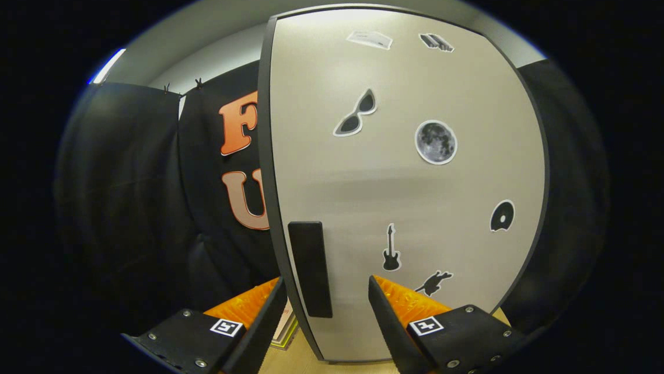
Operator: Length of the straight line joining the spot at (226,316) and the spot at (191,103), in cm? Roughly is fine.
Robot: 118 centimetres.
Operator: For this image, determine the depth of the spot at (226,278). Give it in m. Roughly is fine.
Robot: 0.78 metres.
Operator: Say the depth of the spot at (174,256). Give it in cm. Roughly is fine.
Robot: 62 centimetres.
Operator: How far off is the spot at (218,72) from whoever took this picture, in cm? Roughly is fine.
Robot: 73 centimetres.
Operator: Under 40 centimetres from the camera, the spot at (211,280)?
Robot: No.
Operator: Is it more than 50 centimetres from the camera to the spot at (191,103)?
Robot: Yes.
